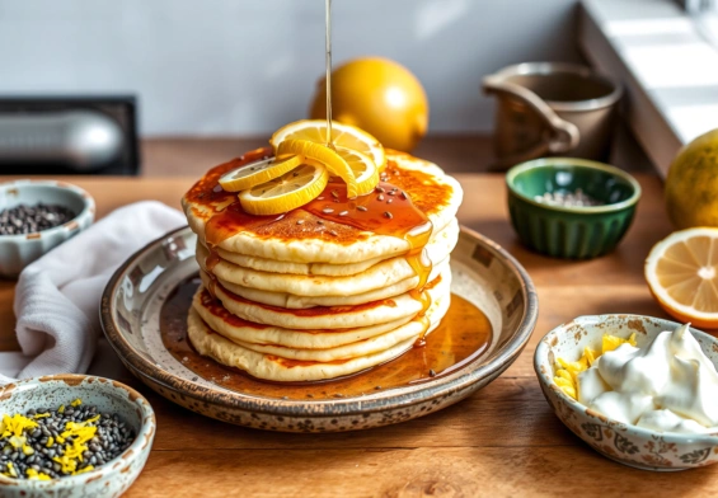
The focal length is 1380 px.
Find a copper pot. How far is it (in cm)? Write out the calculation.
Pixel: (552, 112)
Edges: (496, 114), (615, 109)
Size in the image = √((615 - 496)² + (114 - 109)²) = 119 px
True size ≈ 9.0 cm
Distance from the camera = focal length · true size / size in the image = 1380 · 9.0 / 119 = 104.4 cm
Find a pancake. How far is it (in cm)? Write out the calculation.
Pixel: (319, 230)
Edges: (195, 230), (459, 202)
Size in the image = √((459 - 195)² + (230 - 202)²) = 265 px
True size ≈ 12.6 cm
Distance from the camera = focal length · true size / size in the image = 1380 · 12.6 / 265 = 65.6 cm
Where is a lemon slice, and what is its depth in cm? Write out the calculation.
Pixel: (337, 137)
Edges: (277, 130), (383, 148)
Size in the image = √((383 - 277)² + (148 - 130)²) = 108 px
True size ≈ 5.6 cm
Distance from the camera = focal length · true size / size in the image = 1380 · 5.6 / 108 = 71.6 cm
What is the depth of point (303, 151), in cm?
68.2
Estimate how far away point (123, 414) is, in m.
0.62
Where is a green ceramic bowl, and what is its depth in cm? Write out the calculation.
Pixel: (571, 220)
Edges: (508, 201), (634, 211)
Size in the image = √((634 - 508)² + (211 - 201)²) = 126 px
True size ≈ 7.4 cm
Distance from the camera = focal length · true size / size in the image = 1380 · 7.4 / 126 = 81.0 cm
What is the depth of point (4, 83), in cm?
125.1
